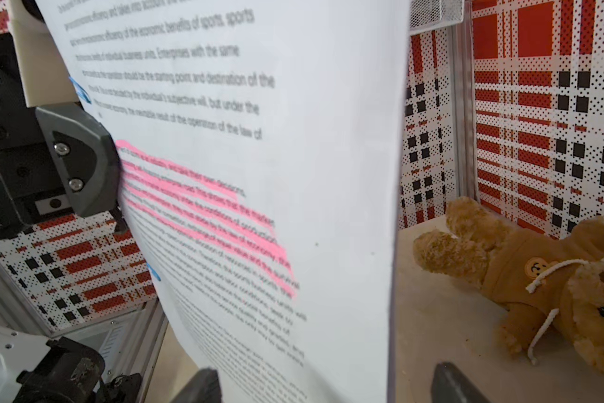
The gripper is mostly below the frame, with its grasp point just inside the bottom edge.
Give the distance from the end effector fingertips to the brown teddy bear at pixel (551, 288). ~430 mm
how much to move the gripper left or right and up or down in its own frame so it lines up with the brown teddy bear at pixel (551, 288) right 291 mm, down 175 mm
